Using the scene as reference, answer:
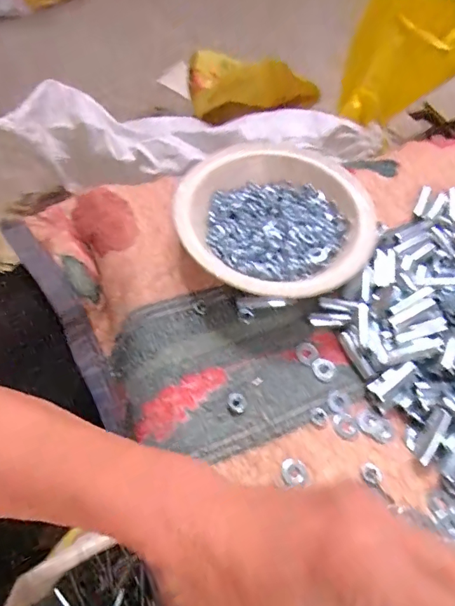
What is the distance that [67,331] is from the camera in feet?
1.30

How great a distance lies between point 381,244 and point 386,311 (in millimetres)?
89

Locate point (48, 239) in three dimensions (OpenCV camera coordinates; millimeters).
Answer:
(-163, -58, 403)

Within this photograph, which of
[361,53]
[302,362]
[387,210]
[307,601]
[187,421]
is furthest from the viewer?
[361,53]

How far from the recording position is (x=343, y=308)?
38.0 cm

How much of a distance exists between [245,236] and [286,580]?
0.28 metres

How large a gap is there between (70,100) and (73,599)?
0.77m

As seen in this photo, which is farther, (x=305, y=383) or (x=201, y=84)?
(x=201, y=84)

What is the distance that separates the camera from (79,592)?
0.40m

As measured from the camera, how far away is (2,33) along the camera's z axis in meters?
1.22

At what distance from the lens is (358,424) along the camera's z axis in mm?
342

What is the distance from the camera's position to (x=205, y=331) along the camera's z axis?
0.37 m

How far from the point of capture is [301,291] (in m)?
0.35

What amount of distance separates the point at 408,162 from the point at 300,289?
0.809 ft

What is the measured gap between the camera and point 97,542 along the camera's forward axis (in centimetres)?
37.8

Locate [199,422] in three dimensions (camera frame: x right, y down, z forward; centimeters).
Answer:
(-2.1, 8.9, 33.0)

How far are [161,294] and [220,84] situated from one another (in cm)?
78.5

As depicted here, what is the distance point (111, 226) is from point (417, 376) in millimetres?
295

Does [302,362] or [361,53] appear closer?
[302,362]

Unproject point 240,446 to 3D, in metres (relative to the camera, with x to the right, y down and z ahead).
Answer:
(0.010, 0.105, 0.324)

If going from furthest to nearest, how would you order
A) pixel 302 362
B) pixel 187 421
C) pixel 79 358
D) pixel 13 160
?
pixel 13 160 > pixel 79 358 > pixel 302 362 > pixel 187 421

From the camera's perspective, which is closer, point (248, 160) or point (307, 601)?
point (307, 601)

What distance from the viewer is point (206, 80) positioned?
39.15 inches
